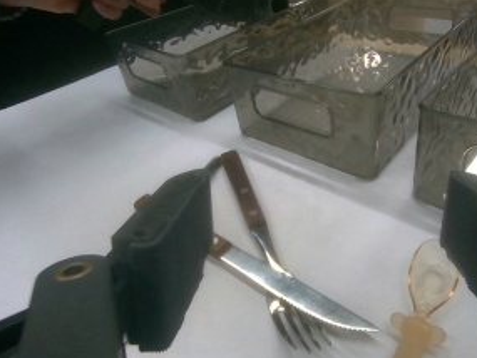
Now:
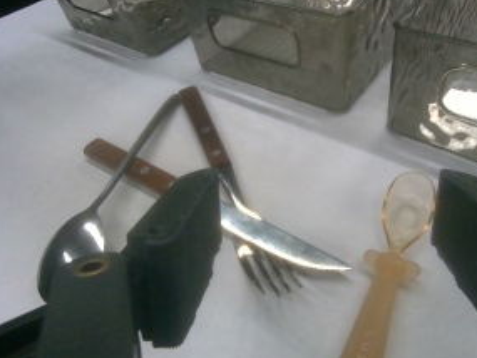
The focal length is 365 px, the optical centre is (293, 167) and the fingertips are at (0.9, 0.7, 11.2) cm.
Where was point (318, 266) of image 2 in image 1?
[347, 326]
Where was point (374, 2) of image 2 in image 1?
[401, 83]
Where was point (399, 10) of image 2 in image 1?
[423, 89]
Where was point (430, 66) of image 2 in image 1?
[453, 141]
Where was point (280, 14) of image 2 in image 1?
[315, 91]
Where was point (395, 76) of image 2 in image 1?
[420, 148]
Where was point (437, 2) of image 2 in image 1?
[459, 83]
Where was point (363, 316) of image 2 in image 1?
out of view
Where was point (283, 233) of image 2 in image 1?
[313, 292]
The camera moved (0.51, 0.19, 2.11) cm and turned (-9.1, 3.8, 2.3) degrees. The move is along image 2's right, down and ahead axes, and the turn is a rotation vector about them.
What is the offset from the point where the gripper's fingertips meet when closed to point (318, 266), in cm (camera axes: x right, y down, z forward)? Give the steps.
In image 1: (347, 326)
Lens distortion: small
Corrected for the turn = (347, 326) rotated by (9.1, -3.8, -2.3) degrees = (325, 258)
Parallax in y = 258 − 266 = -8 px, too small to triangulate
Depth by eye ≈ 18.3 cm
Right of the camera = (x − centre x) × depth / focal length = (318 − 293) × 18.3 / 365 = 1.3 cm
Down from the camera = (y − centre y) × depth / focal length = (266 − 167) × 18.3 / 365 = 5.0 cm
Offset = (right, down, depth) − fingertips = (1.3, 5.0, 18.3) − (0.9, 0.7, 11.2) = (0.4, 4.3, 7.1) cm
If I closed now, would that point be between the fingertips? no
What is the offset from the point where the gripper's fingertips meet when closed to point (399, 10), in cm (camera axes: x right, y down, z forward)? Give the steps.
In image 1: (423, 89)
Lens distortion: small
Corrected for the turn = (423, 89) rotated by (9.1, -3.8, -2.3) degrees = (397, 23)
Parallax in y = 23 − 10 = 13 px
Pixels from centre = 23 − 167 = -144 px
Depth = (focal length × move down − pixels from centre × move ahead) / parallax = (365 × 0.19 − (-144) × 2.11) / 13 = (69.35 − (-303.84)) / 13 = 373.19 / 13 = 28.7 cm
Right of the camera = (x − centre x) × depth / focal length = (399 − 293) × 28.7 / 365 = 8.3 cm
Down from the camera = (y − centre y) × depth / focal length = (10 − 167) × 28.7 / 365 = -12.3 cm
Offset = (right, down, depth) − fingertips = (8.3, -12.3, 28.7) − (0.9, 0.7, 11.2) = (7.4, -13.0, 17.5) cm
If I closed now, would that point be between the fingertips? no
